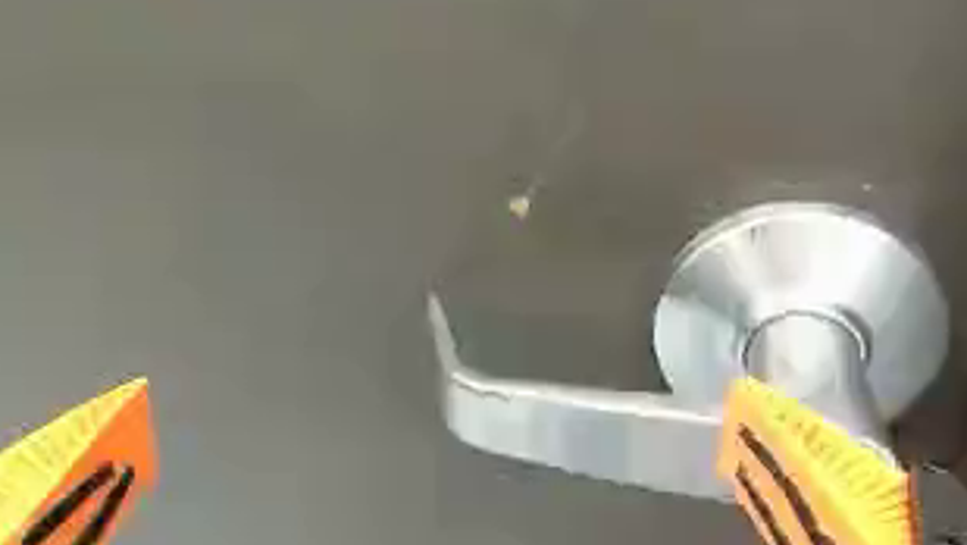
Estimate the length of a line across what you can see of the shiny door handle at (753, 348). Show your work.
Real size ≈ 15.6 cm
Edges: (449, 425), (944, 301)
Size in the image = √((944 − 449)² + (425 − 301)²) = 510 px
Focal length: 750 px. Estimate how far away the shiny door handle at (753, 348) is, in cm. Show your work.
Depth = focal length × real size / size in the image = 750 × 15.6 / 510 = 22.9 cm
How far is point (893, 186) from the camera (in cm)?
22.4
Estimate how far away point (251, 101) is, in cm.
27.2
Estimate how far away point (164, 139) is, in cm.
28.9
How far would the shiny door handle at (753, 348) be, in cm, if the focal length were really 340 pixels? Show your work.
Depth = focal length × real size / size in the image = 340 × 15.6 / 510 = 10.4 cm
